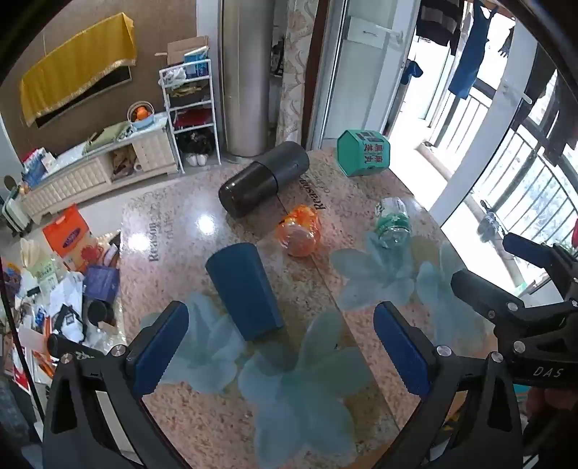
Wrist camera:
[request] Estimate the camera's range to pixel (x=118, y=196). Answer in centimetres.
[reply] 139.6 cm
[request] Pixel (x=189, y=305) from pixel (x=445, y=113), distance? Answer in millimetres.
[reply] 2875 mm
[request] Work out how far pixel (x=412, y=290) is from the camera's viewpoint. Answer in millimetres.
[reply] 336 mm
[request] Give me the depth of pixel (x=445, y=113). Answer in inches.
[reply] 67.2 in
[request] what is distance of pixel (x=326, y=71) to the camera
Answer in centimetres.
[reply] 114.6 cm
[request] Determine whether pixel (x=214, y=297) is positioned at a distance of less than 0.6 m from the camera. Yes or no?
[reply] Yes
